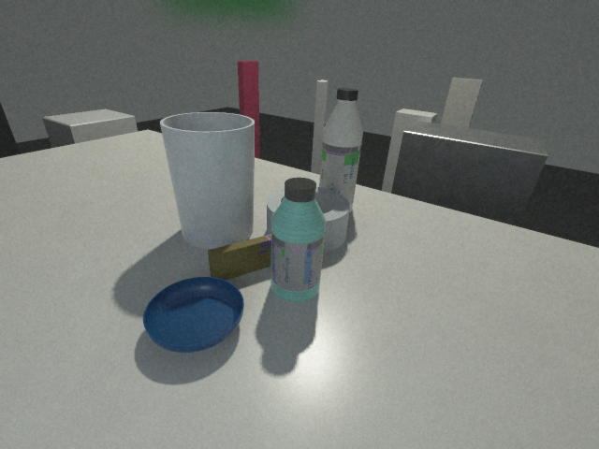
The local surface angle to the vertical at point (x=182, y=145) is 2 degrees.
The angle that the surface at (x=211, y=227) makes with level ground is 88 degrees.
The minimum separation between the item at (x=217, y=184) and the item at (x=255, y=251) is 4.8 cm.
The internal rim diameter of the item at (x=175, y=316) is 8.6 cm.
